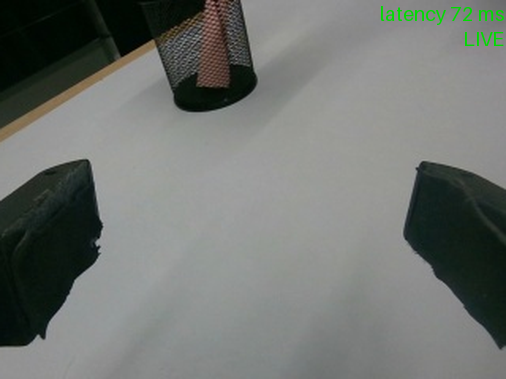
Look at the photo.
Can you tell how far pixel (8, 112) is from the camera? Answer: 56.8 in
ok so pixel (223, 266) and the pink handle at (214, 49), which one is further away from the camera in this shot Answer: The pink handle at (214, 49)
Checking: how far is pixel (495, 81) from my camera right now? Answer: 10.2 in
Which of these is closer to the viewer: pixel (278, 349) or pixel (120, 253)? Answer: Pixel (278, 349)
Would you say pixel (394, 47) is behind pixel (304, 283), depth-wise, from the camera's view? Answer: Yes
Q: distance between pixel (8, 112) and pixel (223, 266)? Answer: 66.9 in
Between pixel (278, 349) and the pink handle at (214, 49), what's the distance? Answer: 9.0 in
